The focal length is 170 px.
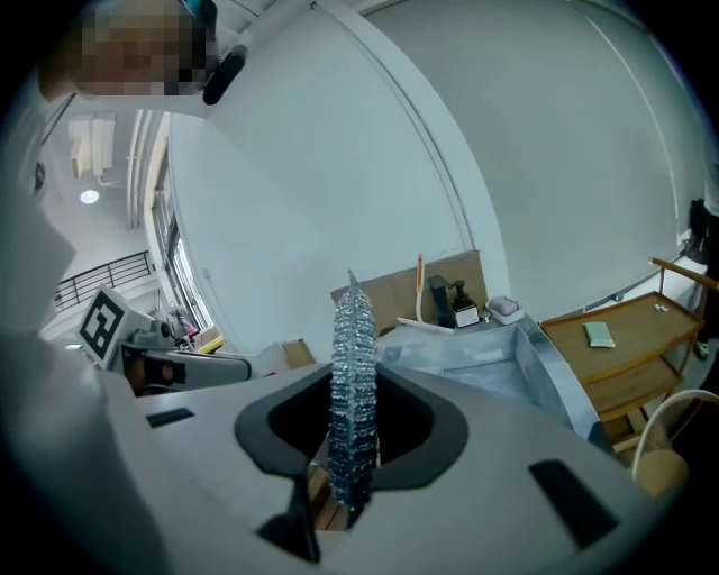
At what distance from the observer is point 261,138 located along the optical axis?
0.683 m

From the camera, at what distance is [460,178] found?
44.8 cm

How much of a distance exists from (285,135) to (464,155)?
2.586 ft

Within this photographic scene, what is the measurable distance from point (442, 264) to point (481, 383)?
40.2 cm

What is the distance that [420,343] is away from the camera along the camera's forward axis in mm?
502

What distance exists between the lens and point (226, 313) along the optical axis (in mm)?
1332

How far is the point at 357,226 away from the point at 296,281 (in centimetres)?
44.1

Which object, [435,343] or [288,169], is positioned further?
[288,169]

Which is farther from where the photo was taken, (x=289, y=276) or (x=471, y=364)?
(x=289, y=276)

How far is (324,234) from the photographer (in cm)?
71.6

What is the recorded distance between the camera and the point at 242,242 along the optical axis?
0.950m

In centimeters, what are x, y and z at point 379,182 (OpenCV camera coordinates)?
(8.0, -36.7, 57.2)

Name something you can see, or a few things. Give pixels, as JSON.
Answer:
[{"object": "scrubber", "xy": [353, 393]}]

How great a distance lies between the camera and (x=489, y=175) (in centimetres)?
41.5

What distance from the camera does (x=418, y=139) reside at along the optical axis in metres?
0.475

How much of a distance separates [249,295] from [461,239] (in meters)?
1.270

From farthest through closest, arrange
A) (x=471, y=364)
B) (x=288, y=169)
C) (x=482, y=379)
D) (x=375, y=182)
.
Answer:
1. (x=288, y=169)
2. (x=375, y=182)
3. (x=471, y=364)
4. (x=482, y=379)

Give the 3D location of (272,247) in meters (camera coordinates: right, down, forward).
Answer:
(-0.464, -0.184, 0.856)
